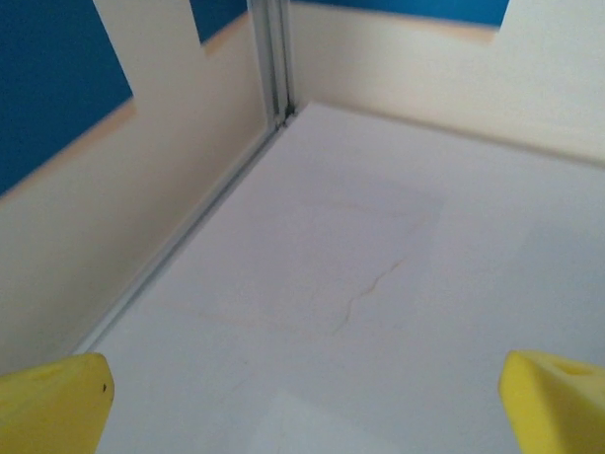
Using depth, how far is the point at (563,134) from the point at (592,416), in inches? around 19.0 inches
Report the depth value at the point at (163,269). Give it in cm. around 38.8 centimeters
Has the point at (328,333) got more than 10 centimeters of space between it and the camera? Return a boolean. true
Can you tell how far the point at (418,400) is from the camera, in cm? around 29.2 centimeters
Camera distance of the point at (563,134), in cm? around 45.2 centimeters
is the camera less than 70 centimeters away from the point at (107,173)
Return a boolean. true
